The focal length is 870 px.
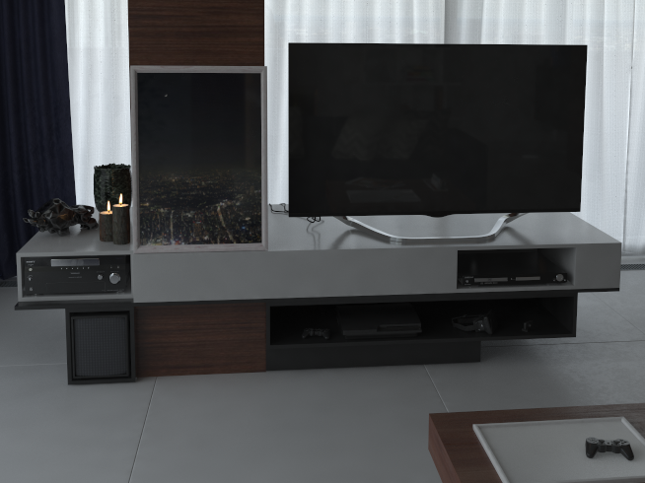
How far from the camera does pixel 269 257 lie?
3369 mm

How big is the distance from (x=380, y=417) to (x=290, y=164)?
3.42 ft

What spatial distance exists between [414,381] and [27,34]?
2696 mm

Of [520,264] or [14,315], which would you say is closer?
[520,264]

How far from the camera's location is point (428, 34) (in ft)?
15.5

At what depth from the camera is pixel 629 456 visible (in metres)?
2.10

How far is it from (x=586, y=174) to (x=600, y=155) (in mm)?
151

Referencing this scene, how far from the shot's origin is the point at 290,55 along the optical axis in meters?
3.39

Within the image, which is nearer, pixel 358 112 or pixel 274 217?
pixel 358 112

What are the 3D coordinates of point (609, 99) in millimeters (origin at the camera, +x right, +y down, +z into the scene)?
(1663, -818, 4908)

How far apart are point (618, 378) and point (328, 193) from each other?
135 cm

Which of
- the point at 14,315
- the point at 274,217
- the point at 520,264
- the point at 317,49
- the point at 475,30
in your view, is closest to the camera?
the point at 317,49

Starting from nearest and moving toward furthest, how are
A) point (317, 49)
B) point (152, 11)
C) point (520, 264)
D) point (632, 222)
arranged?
1. point (152, 11)
2. point (317, 49)
3. point (520, 264)
4. point (632, 222)

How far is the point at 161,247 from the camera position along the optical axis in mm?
3333

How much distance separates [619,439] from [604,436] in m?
0.08

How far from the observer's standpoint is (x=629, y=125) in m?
4.93

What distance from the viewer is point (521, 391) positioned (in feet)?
10.9

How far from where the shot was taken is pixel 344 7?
15.3 ft

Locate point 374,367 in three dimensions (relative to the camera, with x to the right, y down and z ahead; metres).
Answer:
(0.21, 0.50, 3.58)

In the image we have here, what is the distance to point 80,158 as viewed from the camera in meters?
4.79

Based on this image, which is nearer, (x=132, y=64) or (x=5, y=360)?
(x=132, y=64)

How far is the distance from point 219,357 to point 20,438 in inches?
31.1

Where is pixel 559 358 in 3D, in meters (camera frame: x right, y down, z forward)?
(0.98, 0.48, 3.65)
